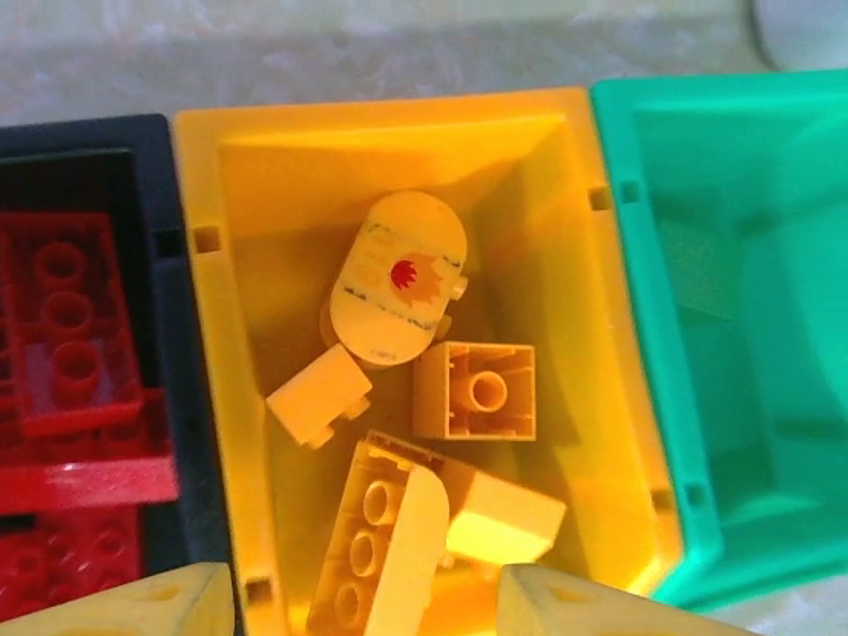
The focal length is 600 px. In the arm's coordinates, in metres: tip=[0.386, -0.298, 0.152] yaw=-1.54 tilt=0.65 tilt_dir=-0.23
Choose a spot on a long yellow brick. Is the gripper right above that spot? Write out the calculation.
Long yellow brick: at (373, 552)
Going straight down, the gripper lands at: (295, 488)
Gap right in the picture ≈ 0.020 m
Gap up in the picture ≈ -0.015 m
Picture right, in the arm's axes = (cos(yaw), sin(yaw)) = (cos(-1.54), sin(-1.54)) = (0.031, -1.000)
Picture up, in the arm's axes = (-sin(yaw), cos(yaw)) = (1.000, 0.031)
Move = gap right × picture right + gap up × picture up = 0.020 × (0.031, -1.000) + (-0.015) × (1.000, 0.031) = (-0.014, -0.020) m
New position = tip + move = (0.386, -0.298) + (-0.014, -0.020) = (0.372, -0.318) m
Distance to move = √((-0.014)² + (-0.020)²) = 0.024 m
Lined up (within 0.02 m)? 0.024 ≥ 0.02, so no
